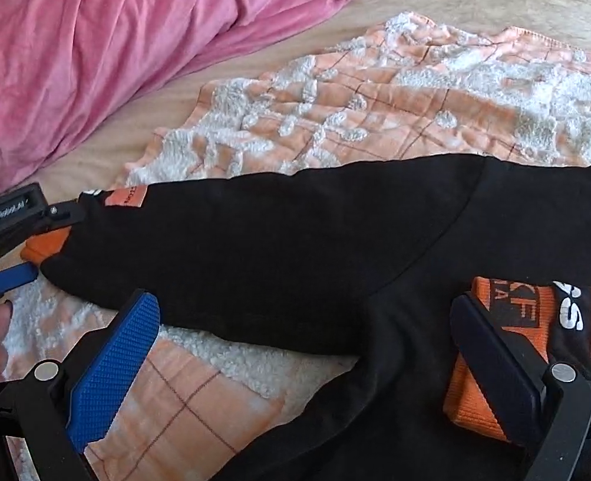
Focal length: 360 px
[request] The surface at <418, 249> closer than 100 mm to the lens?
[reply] no
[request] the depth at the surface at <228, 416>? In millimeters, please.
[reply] approximately 180 mm
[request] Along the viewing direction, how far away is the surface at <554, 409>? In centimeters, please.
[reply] approximately 5.8 cm
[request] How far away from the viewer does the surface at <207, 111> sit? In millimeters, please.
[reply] approximately 372 mm
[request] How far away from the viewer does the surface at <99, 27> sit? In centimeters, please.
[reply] approximately 33.7 cm
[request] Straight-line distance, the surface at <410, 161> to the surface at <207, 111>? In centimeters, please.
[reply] approximately 23.3 cm
